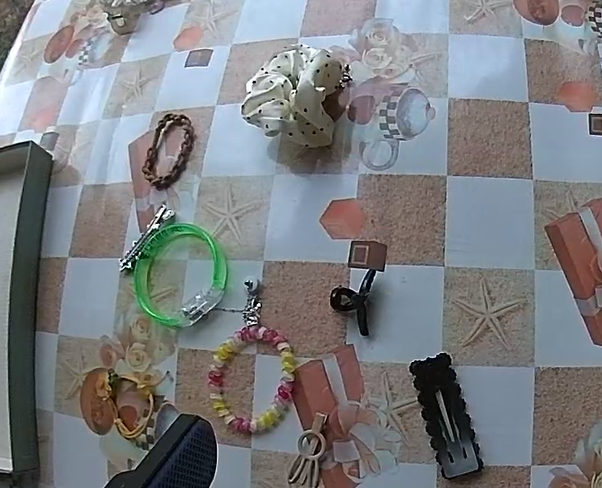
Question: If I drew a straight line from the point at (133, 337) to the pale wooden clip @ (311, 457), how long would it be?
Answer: roughly 16.8 centimetres

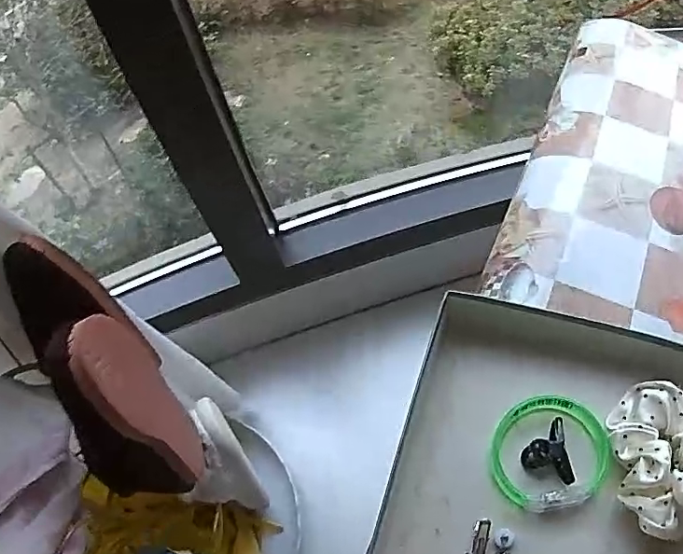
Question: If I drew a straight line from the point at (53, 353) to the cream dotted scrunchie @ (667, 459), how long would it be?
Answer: roughly 43.5 centimetres

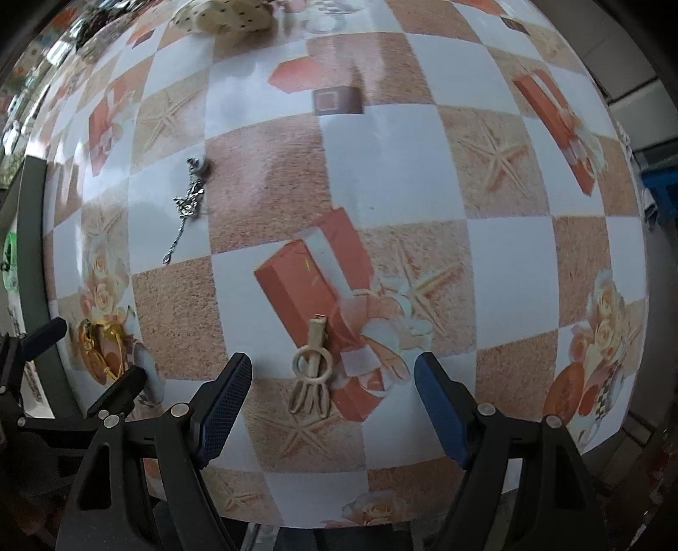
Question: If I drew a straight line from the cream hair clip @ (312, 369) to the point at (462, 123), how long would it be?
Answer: roughly 15.3 centimetres

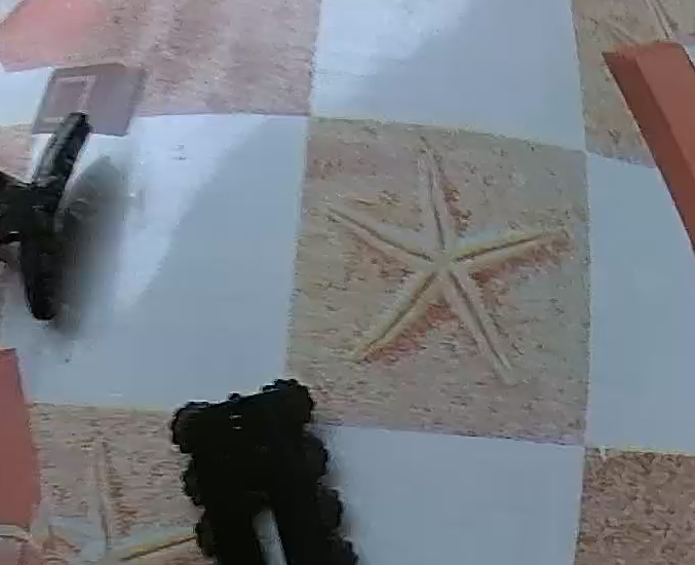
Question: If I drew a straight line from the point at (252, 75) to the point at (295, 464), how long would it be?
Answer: roughly 8.8 centimetres

